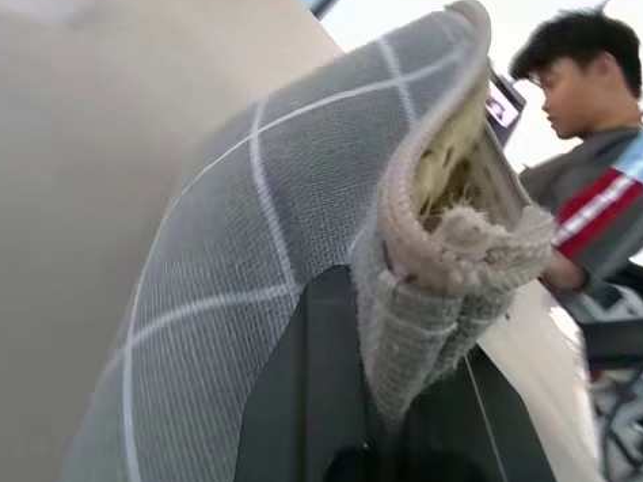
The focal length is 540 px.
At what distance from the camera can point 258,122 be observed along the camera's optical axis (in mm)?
126

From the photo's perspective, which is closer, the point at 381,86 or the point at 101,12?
the point at 381,86

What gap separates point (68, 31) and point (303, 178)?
0.161 metres

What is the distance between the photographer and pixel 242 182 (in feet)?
0.374

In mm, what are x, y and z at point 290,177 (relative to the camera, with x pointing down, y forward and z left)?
(-13, 112, 6)

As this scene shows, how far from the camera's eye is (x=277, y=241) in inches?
4.13

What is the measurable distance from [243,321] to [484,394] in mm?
48

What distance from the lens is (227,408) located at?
8.7cm

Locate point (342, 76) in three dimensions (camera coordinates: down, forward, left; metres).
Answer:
(-0.039, 0.128, -0.005)

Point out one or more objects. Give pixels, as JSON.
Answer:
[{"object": "person", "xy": [597, 174]}]

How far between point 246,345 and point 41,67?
0.150 meters

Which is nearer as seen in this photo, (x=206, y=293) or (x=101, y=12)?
(x=206, y=293)

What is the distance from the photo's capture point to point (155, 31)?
0.280m

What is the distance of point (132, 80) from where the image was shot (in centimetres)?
22.7

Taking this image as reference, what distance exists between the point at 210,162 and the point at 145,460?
6.8 centimetres

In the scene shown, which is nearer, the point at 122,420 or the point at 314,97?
the point at 122,420

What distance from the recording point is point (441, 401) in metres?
0.061

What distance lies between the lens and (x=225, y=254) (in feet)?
0.341
